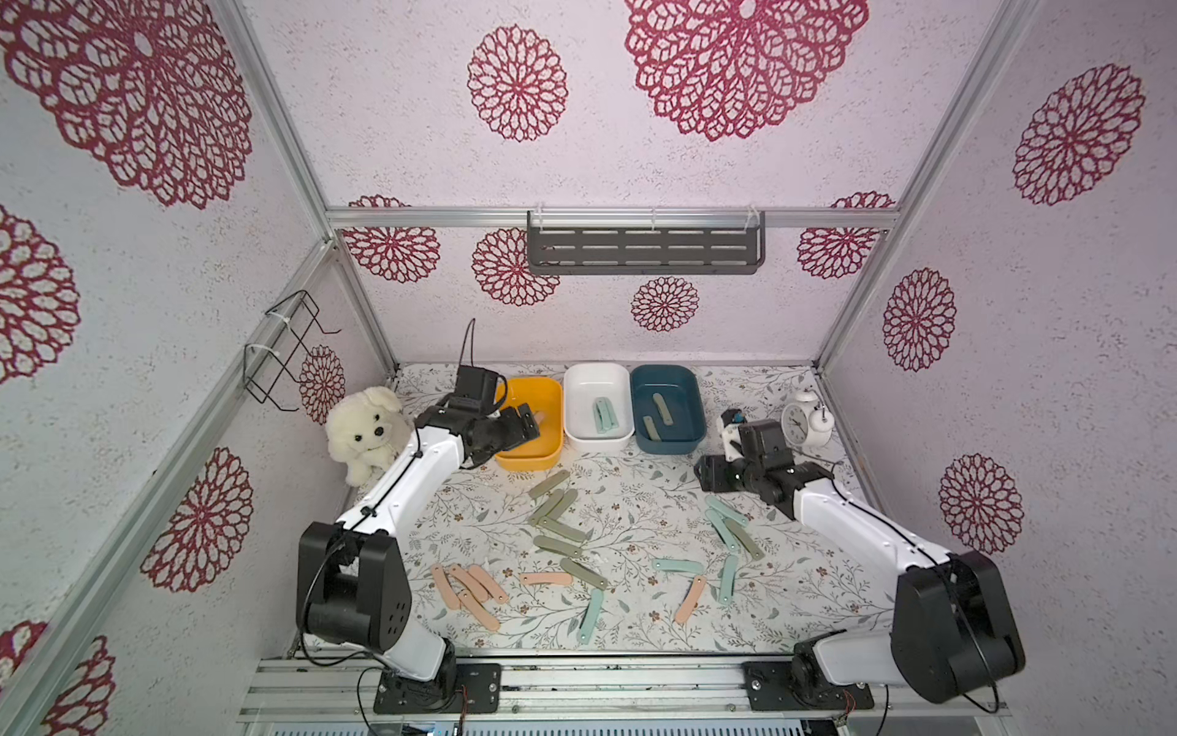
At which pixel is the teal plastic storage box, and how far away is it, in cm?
(681, 389), 115.6 cm
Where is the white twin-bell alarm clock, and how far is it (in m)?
(805, 422), 0.985 m
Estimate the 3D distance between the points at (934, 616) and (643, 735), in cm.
49.7
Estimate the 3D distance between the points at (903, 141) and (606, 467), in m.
0.859
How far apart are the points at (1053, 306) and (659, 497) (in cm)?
70.0
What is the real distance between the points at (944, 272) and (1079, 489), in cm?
44.1
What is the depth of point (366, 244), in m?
1.002
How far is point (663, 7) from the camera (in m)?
0.703
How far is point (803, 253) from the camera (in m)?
1.038
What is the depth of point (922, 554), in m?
0.469
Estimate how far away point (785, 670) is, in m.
0.770
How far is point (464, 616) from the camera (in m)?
0.833
